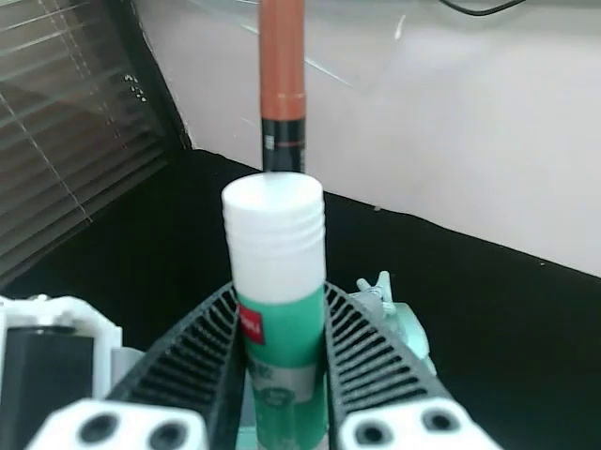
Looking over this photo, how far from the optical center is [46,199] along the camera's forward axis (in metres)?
0.71

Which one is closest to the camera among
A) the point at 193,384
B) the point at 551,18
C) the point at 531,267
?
the point at 193,384

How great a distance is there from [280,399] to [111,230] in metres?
0.69

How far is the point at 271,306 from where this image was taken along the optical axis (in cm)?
9.6

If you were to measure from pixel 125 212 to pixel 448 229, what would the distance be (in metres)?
0.54

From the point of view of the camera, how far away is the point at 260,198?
9.4cm

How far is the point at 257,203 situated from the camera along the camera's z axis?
92 millimetres

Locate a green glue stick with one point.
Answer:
(277, 280)

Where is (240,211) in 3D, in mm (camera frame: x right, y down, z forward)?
(-16, -3, 93)

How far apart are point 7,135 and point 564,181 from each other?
0.78m

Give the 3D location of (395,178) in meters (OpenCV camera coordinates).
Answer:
(0.123, -0.069, 0.625)

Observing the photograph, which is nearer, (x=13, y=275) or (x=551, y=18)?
(x=551, y=18)

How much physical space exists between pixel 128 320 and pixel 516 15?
0.57m

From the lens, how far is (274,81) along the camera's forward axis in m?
0.10

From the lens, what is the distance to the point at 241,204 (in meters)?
0.09

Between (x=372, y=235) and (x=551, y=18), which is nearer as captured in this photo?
(x=551, y=18)

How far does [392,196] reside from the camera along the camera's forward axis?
65.2 centimetres

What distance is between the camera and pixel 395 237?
2.000ft
